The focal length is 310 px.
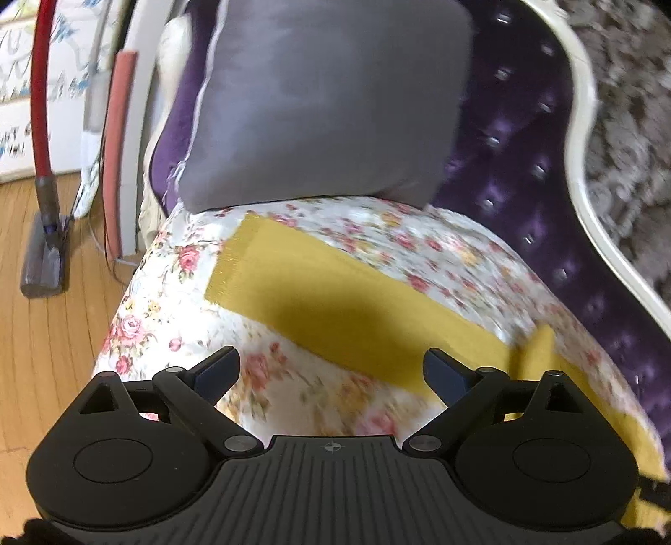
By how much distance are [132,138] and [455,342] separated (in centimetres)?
64.9

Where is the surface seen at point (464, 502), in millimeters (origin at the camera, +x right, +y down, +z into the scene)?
(24, 39, 41)

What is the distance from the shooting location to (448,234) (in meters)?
0.381

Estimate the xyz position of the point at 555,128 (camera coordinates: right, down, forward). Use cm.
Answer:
(41.1, -27.8, 40.9)

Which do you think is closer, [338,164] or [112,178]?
[338,164]

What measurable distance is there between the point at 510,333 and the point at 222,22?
425 millimetres

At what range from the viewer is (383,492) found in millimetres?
47

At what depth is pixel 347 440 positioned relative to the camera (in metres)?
0.063

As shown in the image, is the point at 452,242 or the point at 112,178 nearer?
the point at 452,242

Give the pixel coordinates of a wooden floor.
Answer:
(46,336)

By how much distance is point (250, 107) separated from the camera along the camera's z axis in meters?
0.239

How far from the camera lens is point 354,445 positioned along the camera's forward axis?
0.061 meters

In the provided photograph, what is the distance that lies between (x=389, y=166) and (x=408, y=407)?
0.286 metres

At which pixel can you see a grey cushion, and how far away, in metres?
(327, 101), 0.268 metres

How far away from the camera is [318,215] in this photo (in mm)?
294

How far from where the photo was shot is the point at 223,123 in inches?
9.44

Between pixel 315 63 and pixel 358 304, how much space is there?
22.2cm

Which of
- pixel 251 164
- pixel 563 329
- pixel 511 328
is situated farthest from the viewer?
pixel 563 329

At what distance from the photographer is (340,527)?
3.9cm
